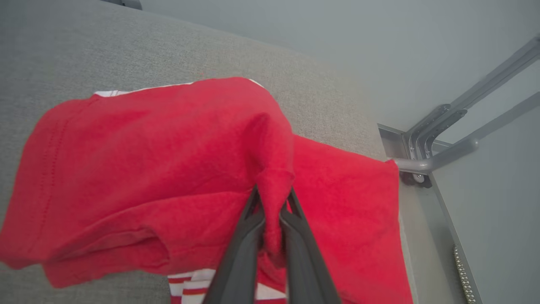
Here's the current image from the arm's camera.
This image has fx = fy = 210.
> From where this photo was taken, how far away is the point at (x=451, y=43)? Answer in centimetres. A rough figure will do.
The point at (x=451, y=43) sits about 53 cm away.
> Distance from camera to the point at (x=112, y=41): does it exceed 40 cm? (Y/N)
N.
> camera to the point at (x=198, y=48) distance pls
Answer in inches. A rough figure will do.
10 in.
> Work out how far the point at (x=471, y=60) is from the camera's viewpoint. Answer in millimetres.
562 mm from the camera.
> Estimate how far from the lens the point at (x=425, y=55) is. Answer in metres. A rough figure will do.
Around 0.57 m.
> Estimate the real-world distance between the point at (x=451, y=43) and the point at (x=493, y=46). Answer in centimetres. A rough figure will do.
I'd say 12 cm.
